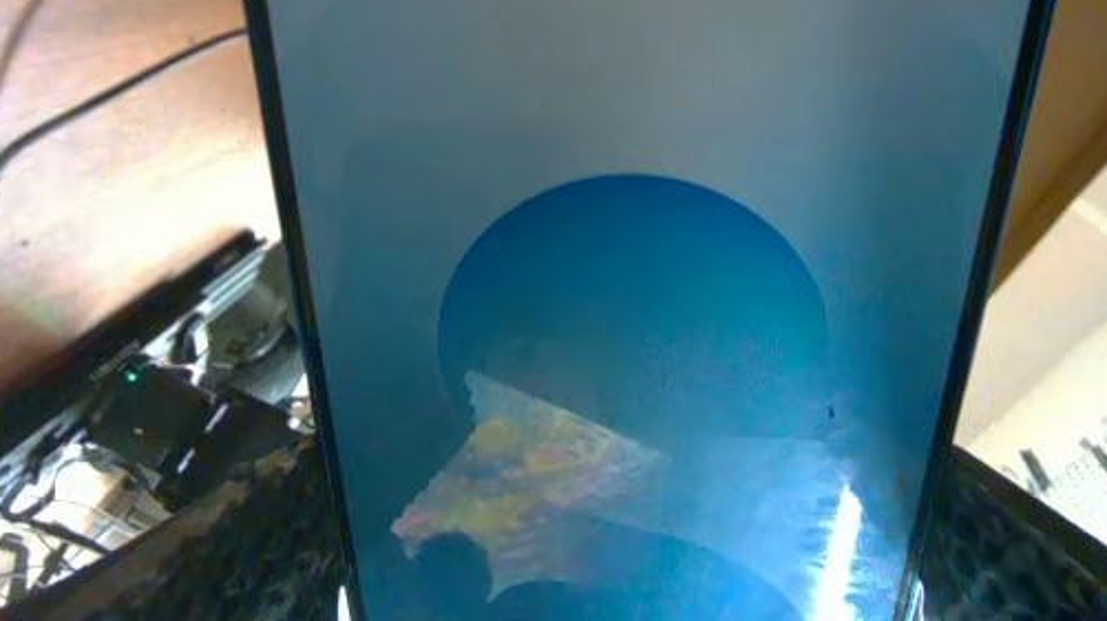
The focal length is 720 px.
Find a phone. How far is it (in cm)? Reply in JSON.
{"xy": [648, 91], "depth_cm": 7.3}
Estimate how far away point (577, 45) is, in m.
0.071
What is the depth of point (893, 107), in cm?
7.3
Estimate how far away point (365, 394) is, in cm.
8.4
